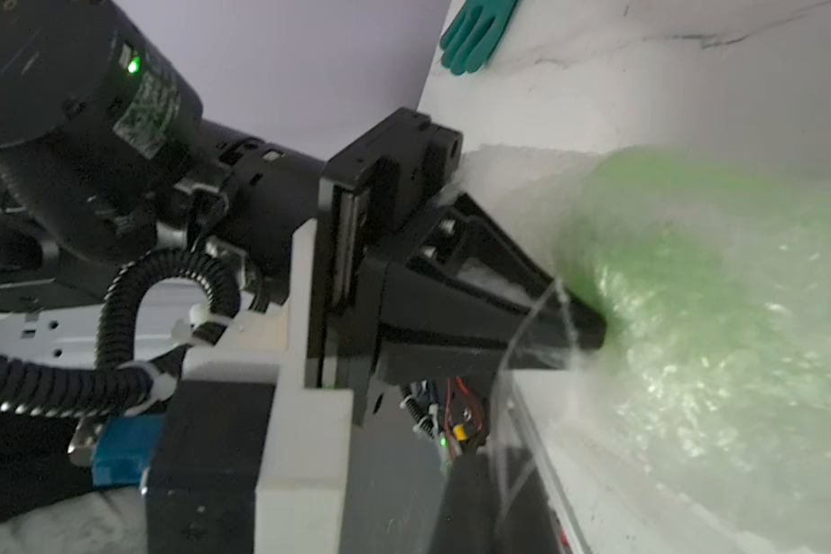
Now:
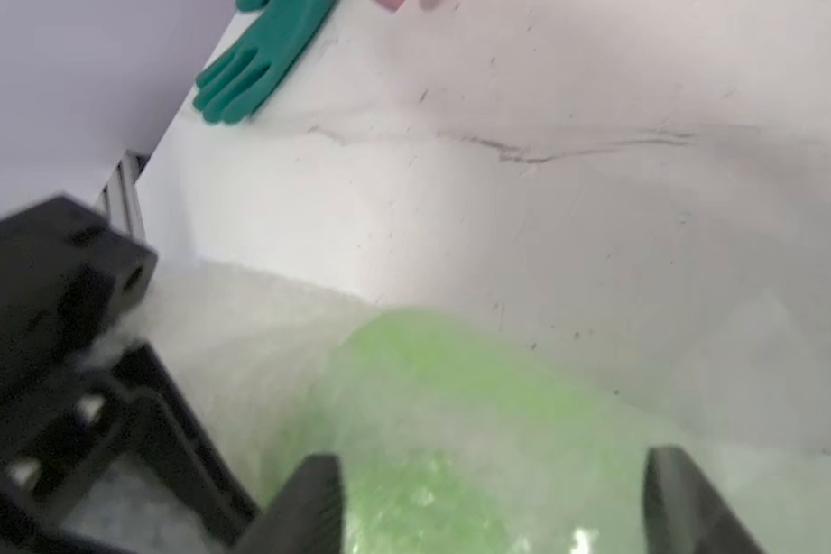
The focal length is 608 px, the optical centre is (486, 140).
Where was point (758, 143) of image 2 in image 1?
out of view
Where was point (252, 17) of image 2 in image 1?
out of view
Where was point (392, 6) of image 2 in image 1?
out of view
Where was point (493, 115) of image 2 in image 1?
[691, 11]
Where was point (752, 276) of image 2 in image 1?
out of view
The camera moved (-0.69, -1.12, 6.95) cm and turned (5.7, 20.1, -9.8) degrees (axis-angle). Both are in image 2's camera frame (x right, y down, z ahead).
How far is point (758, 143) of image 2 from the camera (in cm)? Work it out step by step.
Match in image 1: out of view, so can't triangulate
Depth: about 21.4 cm
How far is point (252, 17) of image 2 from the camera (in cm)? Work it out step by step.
Match in image 1: out of view, so can't triangulate
Depth: about 54.2 cm
